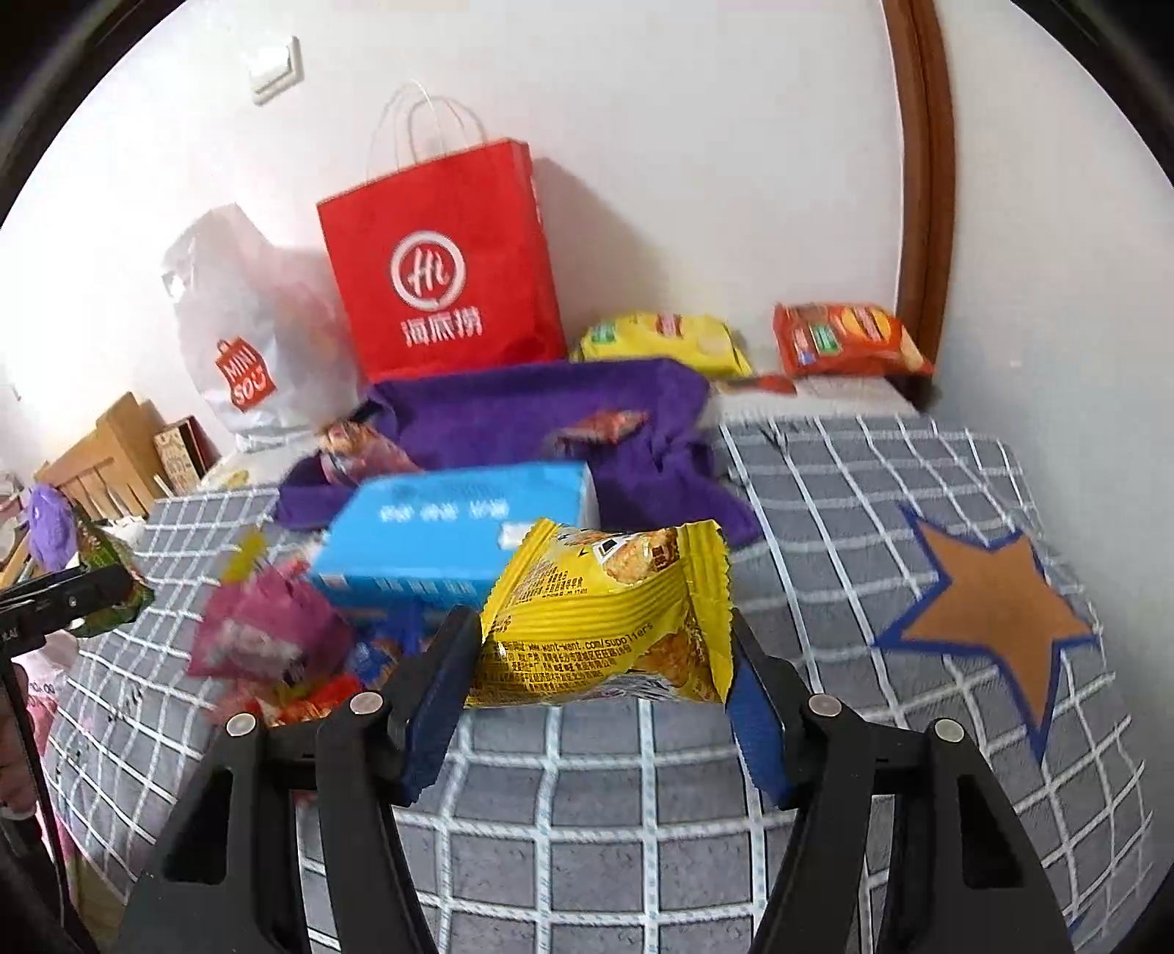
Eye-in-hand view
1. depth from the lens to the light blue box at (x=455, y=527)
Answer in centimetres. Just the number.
22.3
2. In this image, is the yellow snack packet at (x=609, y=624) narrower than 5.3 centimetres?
Yep.
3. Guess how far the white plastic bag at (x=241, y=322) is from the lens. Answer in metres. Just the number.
0.366
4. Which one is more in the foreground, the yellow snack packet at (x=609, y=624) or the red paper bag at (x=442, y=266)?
yellow snack packet
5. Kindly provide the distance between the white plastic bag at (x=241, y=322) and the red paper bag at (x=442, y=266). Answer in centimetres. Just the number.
25.2
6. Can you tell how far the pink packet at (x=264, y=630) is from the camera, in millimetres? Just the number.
182
